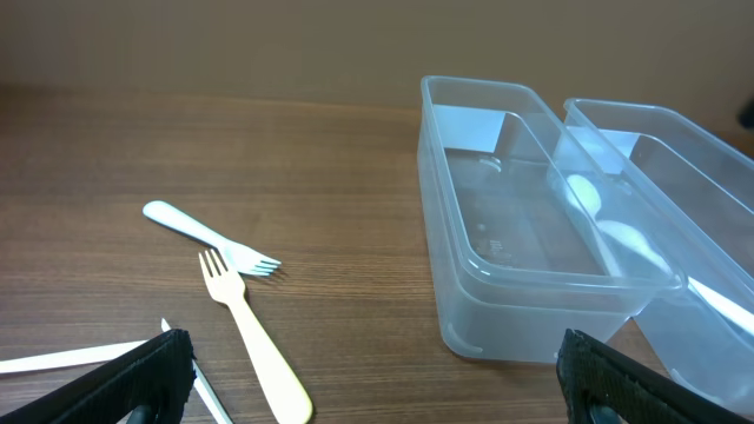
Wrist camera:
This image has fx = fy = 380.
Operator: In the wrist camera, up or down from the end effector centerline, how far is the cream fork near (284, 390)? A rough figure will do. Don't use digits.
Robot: down by one hundred thirty-three millimetres
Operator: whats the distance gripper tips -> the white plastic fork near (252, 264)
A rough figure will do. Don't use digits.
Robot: two hundred forty-six millimetres
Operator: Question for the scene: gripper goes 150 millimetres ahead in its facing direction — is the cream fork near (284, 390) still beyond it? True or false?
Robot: false
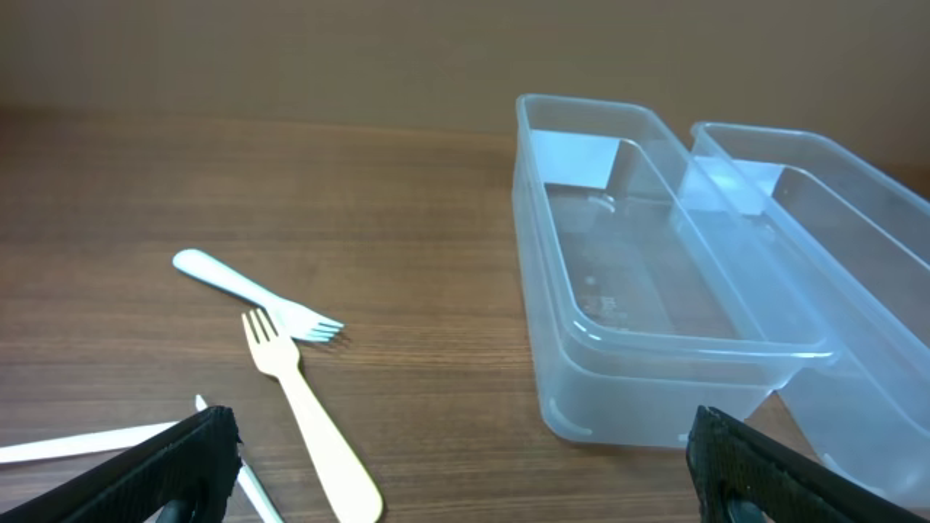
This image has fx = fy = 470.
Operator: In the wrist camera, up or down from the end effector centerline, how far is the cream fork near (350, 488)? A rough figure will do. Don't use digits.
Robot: down by one hundred thirty-five millimetres
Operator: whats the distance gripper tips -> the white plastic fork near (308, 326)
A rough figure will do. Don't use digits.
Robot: two hundred forty-eight millimetres
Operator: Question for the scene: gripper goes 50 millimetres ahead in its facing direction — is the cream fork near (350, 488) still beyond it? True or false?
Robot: true
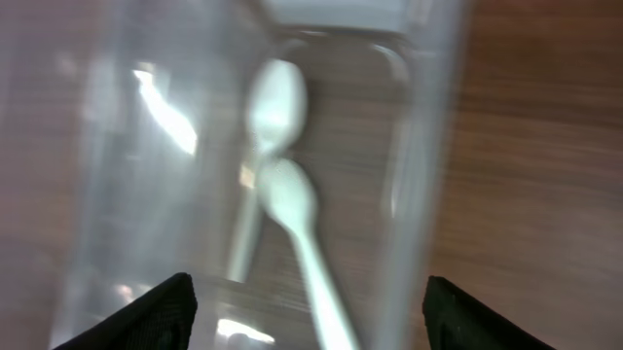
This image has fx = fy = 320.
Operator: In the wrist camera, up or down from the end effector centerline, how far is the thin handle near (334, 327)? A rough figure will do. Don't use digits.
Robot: down by one hundred twenty-five millimetres
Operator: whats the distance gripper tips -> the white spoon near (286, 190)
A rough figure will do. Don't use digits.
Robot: one hundred thirty-nine millimetres
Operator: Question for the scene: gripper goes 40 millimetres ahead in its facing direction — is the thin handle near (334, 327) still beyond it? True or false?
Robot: true
